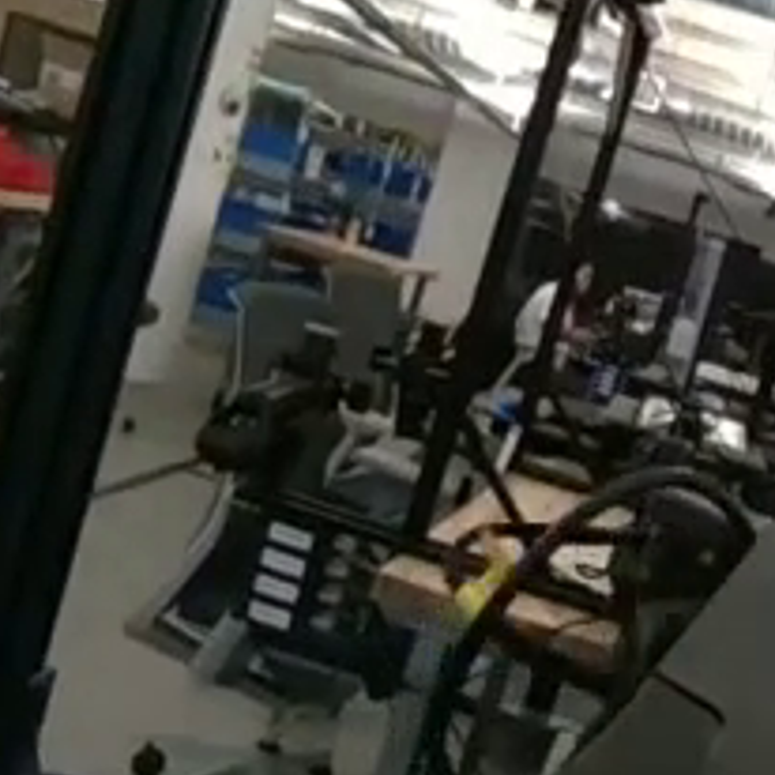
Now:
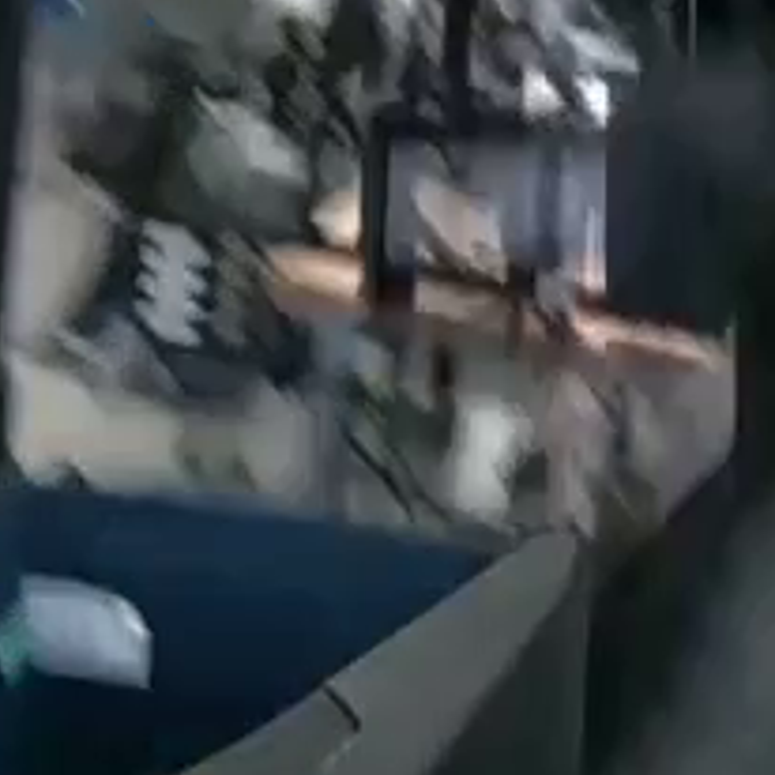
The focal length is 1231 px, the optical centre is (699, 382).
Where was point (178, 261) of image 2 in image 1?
[292, 556]
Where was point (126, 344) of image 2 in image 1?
[225, 627]
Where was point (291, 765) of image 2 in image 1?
on the gripper
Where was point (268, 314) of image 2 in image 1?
[369, 610]
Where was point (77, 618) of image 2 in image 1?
out of view
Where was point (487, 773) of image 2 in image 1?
on the gripper
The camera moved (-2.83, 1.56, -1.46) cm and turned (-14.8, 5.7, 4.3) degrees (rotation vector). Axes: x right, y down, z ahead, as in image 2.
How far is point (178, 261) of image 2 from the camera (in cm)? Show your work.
Match in image 1: (292, 556)
Lens distortion: small
Without the rotation = (292, 556) rotated by (14.8, -5.7, -4.3) degrees = (156, 273)
Parallax in x = 156 - 178 = -22 px
Pixels from centre = 156 - 699 = -543 px
Depth = (focal length * move right - pixels from centre * move ahead) / parallax = (1231 * (-2.83) - (-543) * (-1.46)) / (-22) = (-3483.73 - 792.78) / (-22) = -4276.51 / (-22) = 194.4 cm
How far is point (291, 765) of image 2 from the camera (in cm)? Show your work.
Match in image 1: it moves with the camera, so can't triangulate
Estimated depth ~ 6.4 cm
